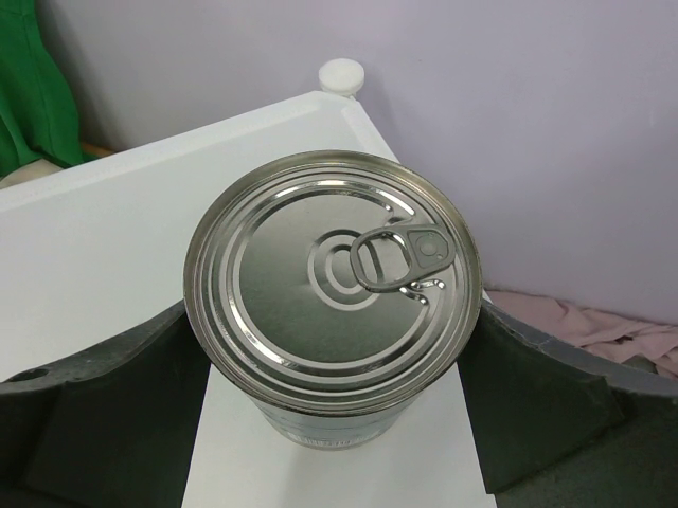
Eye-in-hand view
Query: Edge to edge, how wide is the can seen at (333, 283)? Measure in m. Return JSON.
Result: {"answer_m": 0.078}
